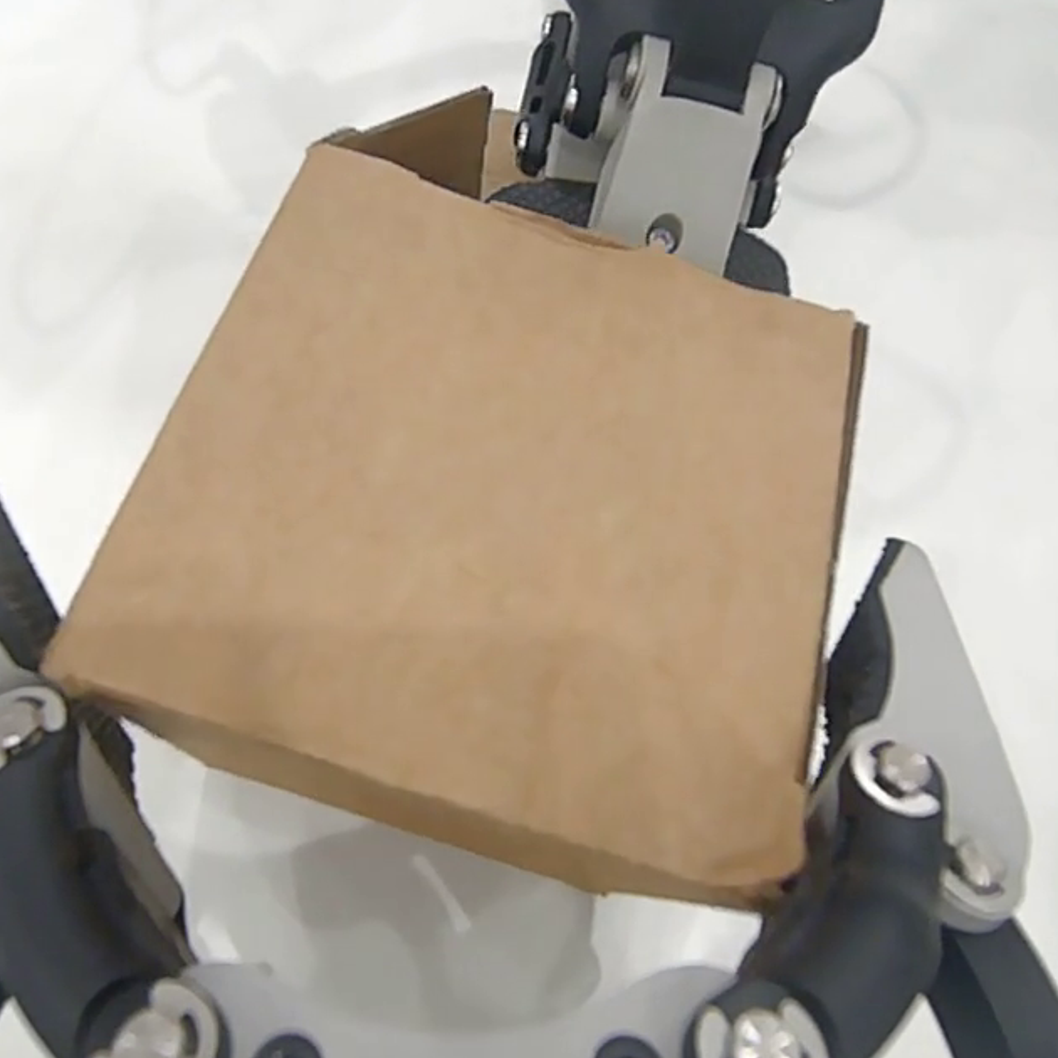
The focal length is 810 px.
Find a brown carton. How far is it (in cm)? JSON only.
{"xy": [519, 397], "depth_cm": 10.8}
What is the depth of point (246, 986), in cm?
6.3
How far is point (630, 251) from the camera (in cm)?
11.7
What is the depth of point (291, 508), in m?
0.100
